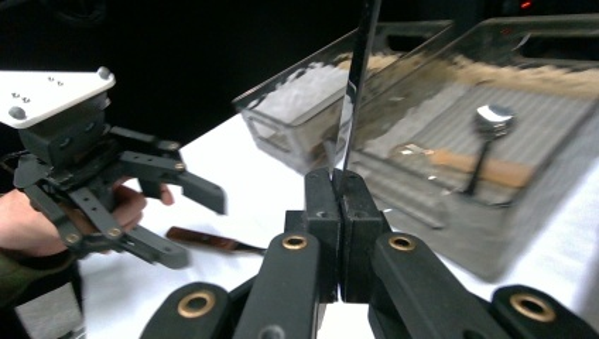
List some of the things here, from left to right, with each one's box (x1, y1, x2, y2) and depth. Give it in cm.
- clear plastic bin: [233, 21, 452, 174]; 46.9 cm
- clear plastic bin: [350, 14, 599, 281]; 31.3 cm
- spoon with black handle: [463, 105, 516, 196]; 29.9 cm

